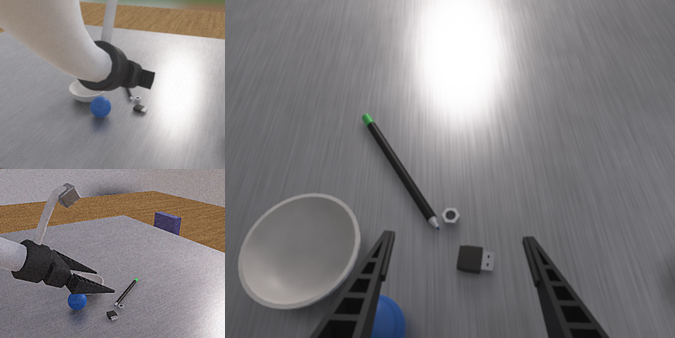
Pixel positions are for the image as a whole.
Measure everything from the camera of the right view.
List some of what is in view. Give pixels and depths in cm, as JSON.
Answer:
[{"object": "pen", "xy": [401, 172], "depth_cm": 30.2}, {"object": "plug", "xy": [475, 259], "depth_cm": 25.6}, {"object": "ball", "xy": [388, 319], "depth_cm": 20.8}, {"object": "nut", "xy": [449, 212], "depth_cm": 28.4}, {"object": "bowl", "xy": [299, 251], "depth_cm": 27.1}]

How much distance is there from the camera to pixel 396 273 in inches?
10.28

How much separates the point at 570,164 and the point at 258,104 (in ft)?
1.076

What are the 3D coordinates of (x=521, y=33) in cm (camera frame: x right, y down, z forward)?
(8.7, -16.5, 41.6)

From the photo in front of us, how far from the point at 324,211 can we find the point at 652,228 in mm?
262

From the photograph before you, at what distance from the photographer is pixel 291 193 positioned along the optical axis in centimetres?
30.6

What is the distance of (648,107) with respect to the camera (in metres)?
0.341

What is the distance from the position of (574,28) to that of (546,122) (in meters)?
0.157

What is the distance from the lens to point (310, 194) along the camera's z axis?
272mm

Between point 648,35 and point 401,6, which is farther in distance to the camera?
point 401,6

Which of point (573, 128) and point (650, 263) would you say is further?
point (573, 128)

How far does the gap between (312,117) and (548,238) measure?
10.25 inches

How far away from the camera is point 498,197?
293mm

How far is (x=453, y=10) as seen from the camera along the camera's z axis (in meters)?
0.450

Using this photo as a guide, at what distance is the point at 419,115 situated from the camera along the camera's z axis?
1.147 ft

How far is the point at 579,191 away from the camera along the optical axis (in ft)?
0.958

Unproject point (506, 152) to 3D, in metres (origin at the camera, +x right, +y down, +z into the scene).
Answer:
(0.053, -0.015, 0.318)

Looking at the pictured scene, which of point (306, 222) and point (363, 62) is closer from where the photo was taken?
point (306, 222)
